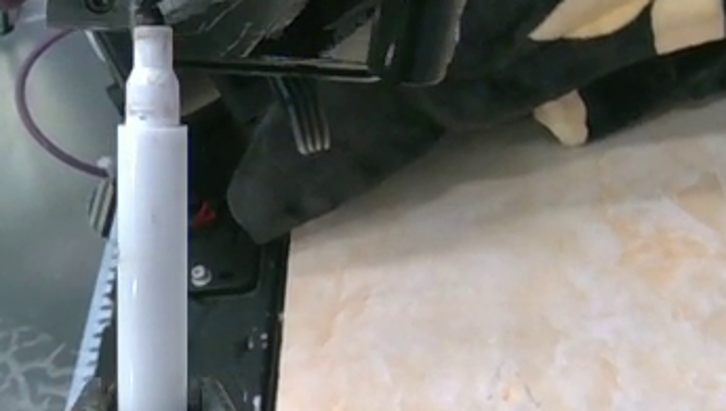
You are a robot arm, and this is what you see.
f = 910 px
Which one's nearer, the spot at pixel (413, 5) or the spot at pixel (457, 256)? Answer in JSON.
Answer: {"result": "spot at pixel (413, 5)"}
What is the Euclidean distance between the spot at pixel (9, 298) and the spot at pixel (554, 289)? Answer in inches. Round it. Answer in JSON.
Answer: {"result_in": 14}
Looking at this photo, what's the depth of the spot at pixel (567, 154)? Answer in inches. Round it. Answer in JSON.
Answer: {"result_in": 24}
Quick one: depth of the spot at pixel (554, 289)? Answer in inches. Round it. Answer in JSON.
Answer: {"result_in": 21}
